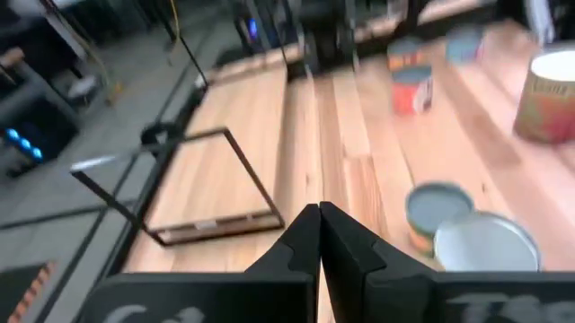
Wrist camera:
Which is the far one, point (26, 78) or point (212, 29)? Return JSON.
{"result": "point (212, 29)"}

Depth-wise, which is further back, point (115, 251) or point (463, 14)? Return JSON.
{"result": "point (463, 14)"}

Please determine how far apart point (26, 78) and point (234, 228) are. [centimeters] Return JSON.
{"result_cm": 369.7}

